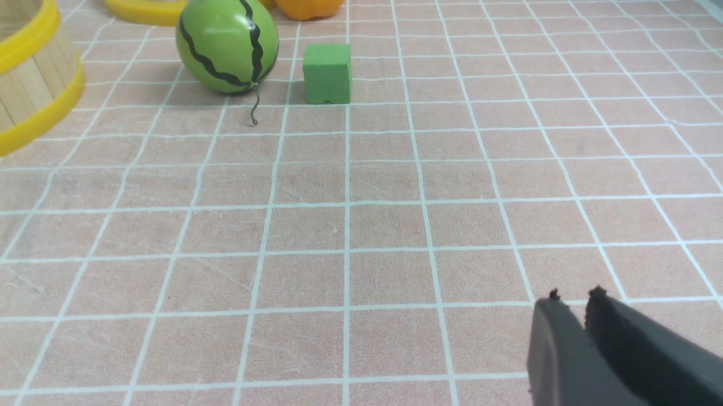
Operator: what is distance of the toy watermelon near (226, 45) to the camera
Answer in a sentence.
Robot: In this image, the depth of the toy watermelon near (226, 45) is roughly 14.8 in.
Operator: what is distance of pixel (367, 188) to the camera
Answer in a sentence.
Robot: In this image, the depth of pixel (367, 188) is roughly 13.3 in.
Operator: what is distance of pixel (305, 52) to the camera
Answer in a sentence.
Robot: In this image, the depth of pixel (305, 52) is roughly 16.0 in.
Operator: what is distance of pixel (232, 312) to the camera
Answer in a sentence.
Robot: In this image, the depth of pixel (232, 312) is roughly 10.4 in.
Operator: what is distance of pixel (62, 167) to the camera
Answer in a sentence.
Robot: In this image, the depth of pixel (62, 167) is roughly 13.9 in.
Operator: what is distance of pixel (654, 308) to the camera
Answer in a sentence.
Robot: In this image, the depth of pixel (654, 308) is roughly 10.5 in.
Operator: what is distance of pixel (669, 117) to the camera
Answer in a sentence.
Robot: Measured from the camera, pixel (669, 117) is 15.5 in away.
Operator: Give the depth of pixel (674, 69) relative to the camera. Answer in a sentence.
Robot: Looking through the camera, pixel (674, 69) is about 17.6 in away.
